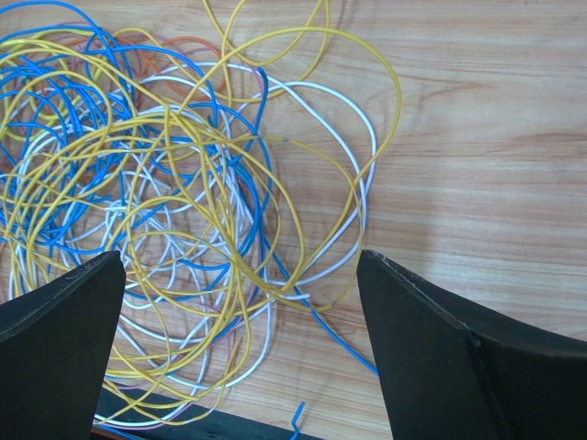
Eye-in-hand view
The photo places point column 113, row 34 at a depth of 25 centimeters.
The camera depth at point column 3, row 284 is 26 centimeters.
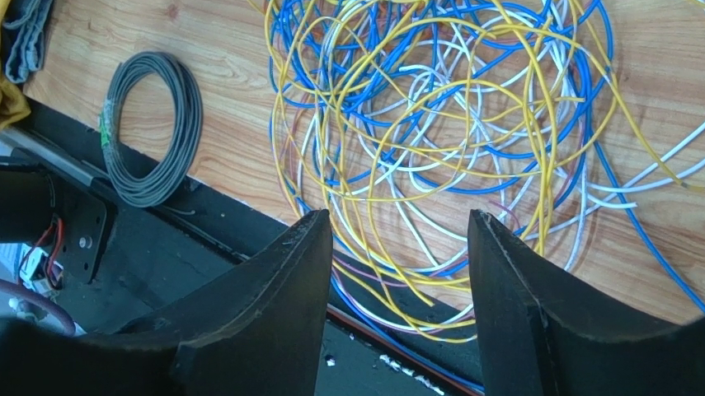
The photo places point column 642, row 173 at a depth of 21 centimeters.
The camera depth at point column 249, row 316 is 8 centimeters.
